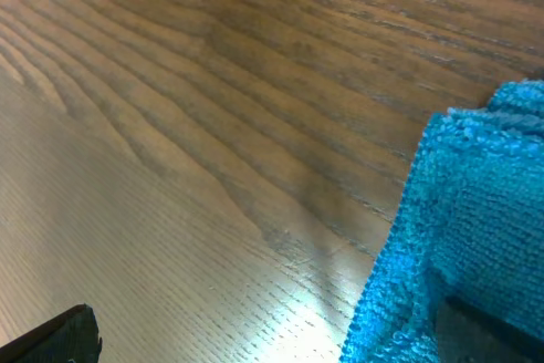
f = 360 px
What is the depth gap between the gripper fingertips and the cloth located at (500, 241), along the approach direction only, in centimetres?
1.1 centimetres
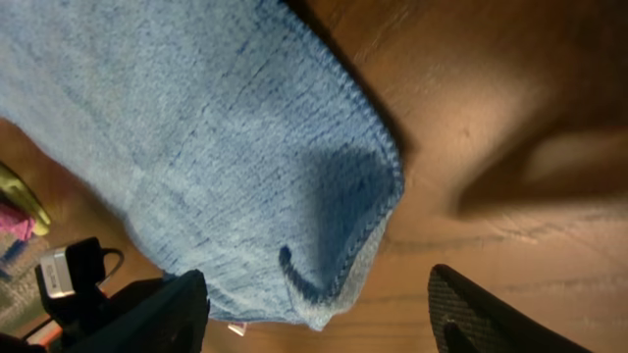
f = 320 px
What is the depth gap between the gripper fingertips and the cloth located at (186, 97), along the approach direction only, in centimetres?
5.6 centimetres
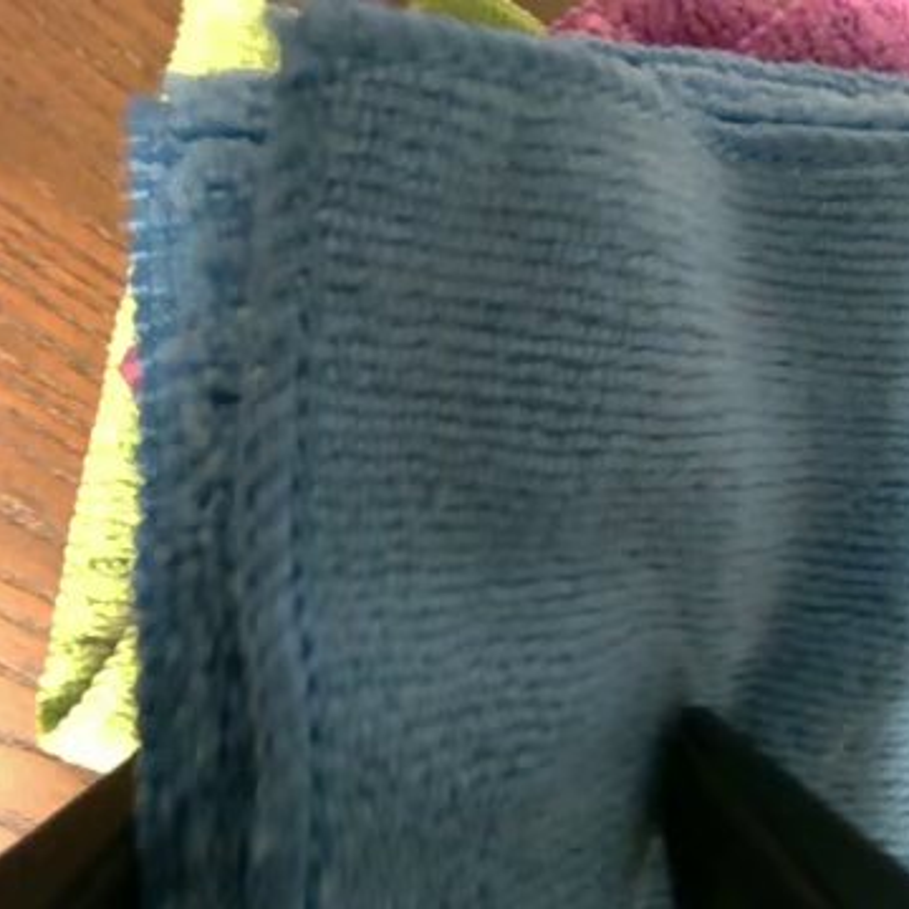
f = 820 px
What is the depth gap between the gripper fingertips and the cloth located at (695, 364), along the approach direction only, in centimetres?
0.6 centimetres
